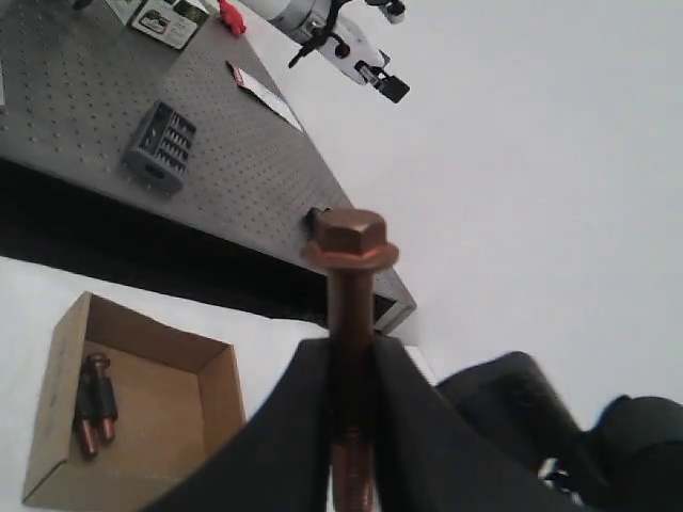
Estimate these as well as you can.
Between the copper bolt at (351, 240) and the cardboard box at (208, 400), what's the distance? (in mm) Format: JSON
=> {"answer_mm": 439}
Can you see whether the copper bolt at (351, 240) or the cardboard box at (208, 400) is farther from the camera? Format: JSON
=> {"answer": "cardboard box"}
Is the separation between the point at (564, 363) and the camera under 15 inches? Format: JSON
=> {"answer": false}
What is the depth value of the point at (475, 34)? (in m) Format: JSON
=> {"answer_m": 1.050}
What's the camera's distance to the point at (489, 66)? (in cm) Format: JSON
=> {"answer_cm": 101.0}
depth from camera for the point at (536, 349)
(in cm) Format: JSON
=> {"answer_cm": 82.3}
